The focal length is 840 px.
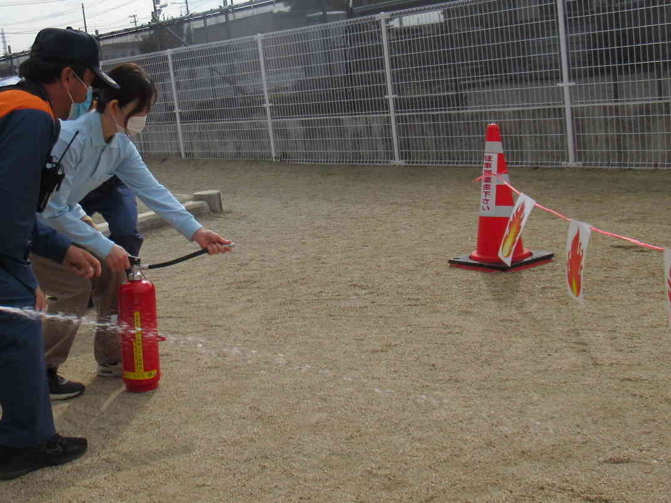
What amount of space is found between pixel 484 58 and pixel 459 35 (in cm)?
45

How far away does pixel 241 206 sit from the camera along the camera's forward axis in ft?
32.2

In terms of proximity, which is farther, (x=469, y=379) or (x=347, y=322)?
(x=347, y=322)

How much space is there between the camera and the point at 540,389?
383cm

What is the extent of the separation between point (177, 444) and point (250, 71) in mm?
10304

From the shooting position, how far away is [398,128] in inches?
446

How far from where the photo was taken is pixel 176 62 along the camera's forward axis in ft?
47.7

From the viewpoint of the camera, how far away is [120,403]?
4.01 metres

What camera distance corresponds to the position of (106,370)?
440 centimetres

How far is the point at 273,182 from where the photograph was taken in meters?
11.5

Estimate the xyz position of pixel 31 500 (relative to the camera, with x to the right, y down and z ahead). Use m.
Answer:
(-1.12, 0.92, 3.05)

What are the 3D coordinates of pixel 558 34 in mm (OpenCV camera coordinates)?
(2385, -2352, 9321)

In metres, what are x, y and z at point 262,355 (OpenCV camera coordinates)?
(-0.39, 0.56, 4.54)

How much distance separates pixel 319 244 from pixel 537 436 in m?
4.20

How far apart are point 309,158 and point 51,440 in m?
9.63

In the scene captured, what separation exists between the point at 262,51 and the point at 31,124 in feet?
32.9

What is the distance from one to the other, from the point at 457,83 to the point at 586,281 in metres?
5.33

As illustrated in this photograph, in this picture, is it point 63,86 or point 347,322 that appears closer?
point 63,86

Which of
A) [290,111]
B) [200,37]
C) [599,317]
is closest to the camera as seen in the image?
[599,317]

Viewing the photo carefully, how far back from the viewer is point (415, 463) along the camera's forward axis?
319cm

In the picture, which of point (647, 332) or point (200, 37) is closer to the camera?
point (647, 332)

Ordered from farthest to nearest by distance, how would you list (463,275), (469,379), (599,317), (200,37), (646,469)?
(200,37) > (463,275) > (599,317) > (469,379) > (646,469)

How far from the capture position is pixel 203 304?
5.73 m
